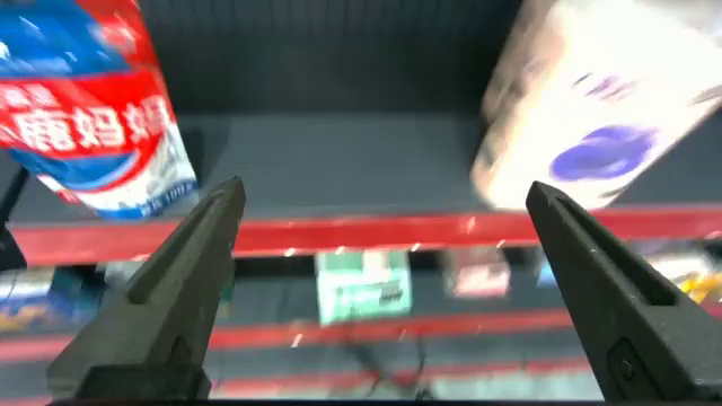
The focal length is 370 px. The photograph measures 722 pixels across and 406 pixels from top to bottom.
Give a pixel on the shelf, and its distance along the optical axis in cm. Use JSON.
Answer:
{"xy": [339, 158], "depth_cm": 39.9}

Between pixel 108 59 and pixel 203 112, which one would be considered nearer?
pixel 108 59

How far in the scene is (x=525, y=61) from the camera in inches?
11.90

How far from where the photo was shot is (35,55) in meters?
0.237

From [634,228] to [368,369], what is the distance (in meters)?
0.780

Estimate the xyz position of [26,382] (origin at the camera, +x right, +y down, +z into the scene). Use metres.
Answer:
(-0.820, 0.415, 0.896)

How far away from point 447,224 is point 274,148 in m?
0.201

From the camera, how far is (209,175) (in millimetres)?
376

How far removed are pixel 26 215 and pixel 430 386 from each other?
96.5 centimetres

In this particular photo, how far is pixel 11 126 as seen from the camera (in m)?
0.265

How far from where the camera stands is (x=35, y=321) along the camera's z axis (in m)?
0.623

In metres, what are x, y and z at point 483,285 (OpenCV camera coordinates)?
(0.244, 0.150, 0.747)

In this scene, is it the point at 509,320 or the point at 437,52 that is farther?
the point at 509,320

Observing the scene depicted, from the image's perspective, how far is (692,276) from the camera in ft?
2.592

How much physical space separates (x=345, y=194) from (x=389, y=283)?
0.360m

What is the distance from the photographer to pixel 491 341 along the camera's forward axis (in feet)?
3.544

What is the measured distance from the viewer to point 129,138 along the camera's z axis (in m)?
0.286
